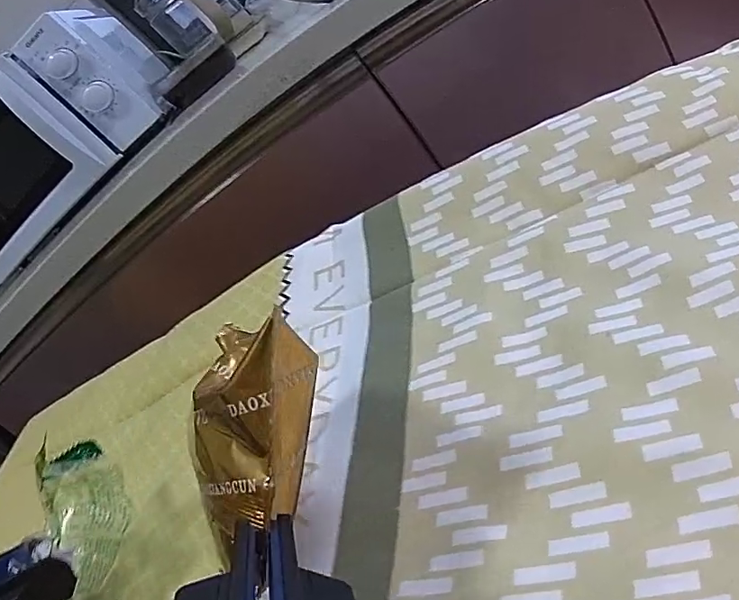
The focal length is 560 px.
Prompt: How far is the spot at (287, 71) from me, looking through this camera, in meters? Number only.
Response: 0.528

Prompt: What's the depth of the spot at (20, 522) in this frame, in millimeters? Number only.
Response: 311

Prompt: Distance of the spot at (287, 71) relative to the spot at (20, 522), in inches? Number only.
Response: 18.8

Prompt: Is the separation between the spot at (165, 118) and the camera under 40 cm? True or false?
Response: false

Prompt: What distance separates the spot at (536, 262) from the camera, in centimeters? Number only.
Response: 20.3

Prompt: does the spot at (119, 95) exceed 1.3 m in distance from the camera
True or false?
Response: false

